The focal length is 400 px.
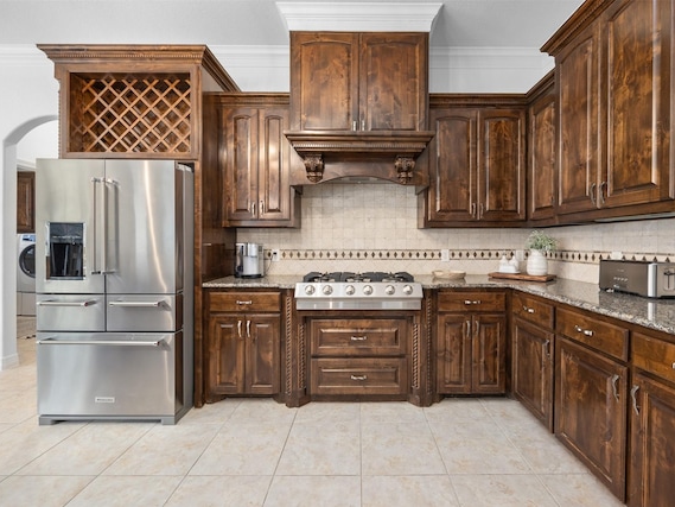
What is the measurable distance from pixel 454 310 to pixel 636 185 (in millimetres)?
1414

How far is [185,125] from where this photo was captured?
3.19 meters

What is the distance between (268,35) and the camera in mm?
3440

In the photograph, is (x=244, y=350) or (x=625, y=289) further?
(x=244, y=350)

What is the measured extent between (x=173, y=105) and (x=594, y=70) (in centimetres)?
273

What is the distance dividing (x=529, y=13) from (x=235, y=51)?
251 cm

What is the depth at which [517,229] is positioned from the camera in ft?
11.6

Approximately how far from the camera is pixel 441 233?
140 inches

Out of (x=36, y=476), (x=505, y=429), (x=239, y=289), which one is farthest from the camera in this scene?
(x=239, y=289)

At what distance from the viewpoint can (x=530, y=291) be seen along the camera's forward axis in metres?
2.48

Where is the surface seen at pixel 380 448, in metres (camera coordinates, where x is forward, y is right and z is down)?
(2.28, 0.25, 1.13)

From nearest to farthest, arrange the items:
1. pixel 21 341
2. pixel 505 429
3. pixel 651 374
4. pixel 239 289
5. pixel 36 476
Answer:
pixel 651 374 < pixel 36 476 < pixel 505 429 < pixel 239 289 < pixel 21 341

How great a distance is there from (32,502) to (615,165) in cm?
324

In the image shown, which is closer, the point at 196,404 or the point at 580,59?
the point at 580,59

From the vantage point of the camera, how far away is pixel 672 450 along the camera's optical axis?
1372 mm

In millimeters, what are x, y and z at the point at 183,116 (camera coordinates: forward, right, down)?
(2940, -1124, -997)

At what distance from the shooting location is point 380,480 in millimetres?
1983

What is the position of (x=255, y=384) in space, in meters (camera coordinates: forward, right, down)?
(2.94, -0.60, 0.96)

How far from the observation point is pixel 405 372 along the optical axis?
2874 mm

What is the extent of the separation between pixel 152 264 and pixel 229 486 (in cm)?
143

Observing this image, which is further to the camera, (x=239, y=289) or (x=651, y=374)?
(x=239, y=289)

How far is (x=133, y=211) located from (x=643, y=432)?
116 inches

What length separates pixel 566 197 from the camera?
8.10ft
